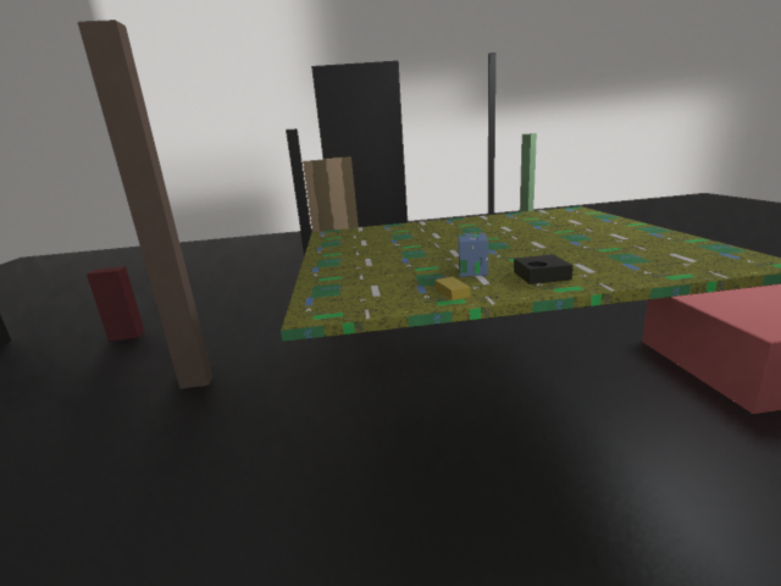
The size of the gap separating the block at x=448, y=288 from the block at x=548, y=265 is 0.17 metres.
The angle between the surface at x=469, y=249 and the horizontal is 90 deg.
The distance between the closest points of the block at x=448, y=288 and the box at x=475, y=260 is 0.08 metres.
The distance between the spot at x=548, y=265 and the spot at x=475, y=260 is 0.18 metres.
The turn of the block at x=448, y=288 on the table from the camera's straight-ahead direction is 17 deg.
